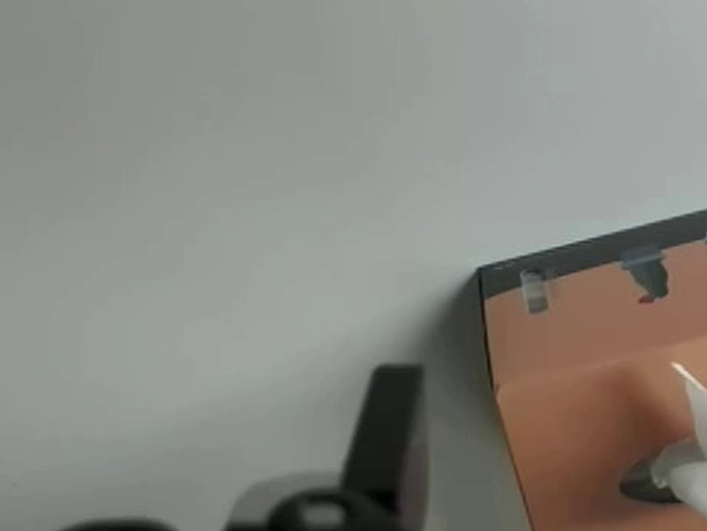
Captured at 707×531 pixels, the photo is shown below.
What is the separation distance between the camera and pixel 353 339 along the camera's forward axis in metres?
0.576

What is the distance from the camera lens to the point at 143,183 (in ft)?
1.802

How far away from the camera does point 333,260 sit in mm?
559

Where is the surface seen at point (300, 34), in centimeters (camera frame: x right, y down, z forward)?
(-2.2, -10.2, 51.6)

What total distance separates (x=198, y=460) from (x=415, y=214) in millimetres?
179

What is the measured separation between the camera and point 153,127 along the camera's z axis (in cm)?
53.9

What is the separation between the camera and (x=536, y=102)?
52.1 cm

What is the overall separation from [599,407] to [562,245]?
0.129 meters

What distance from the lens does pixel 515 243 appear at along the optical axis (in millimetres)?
549

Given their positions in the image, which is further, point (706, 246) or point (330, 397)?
point (330, 397)

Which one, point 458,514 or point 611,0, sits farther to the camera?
point 458,514

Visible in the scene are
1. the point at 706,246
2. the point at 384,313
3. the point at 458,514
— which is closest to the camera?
the point at 706,246

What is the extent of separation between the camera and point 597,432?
0.442 metres

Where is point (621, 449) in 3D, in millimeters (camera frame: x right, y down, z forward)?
(107, 74, 444)

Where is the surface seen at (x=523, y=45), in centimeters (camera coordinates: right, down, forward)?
(7.7, -10.0, 51.0)

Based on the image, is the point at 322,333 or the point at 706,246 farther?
the point at 322,333

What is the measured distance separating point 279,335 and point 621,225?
17.8cm

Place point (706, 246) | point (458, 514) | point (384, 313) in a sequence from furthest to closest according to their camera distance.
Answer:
point (458, 514), point (384, 313), point (706, 246)

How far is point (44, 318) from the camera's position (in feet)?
1.906

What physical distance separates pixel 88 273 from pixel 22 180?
53 mm

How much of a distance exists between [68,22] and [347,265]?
16.4 centimetres

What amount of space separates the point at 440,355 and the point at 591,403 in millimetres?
149

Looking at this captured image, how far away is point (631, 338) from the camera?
0.442 m
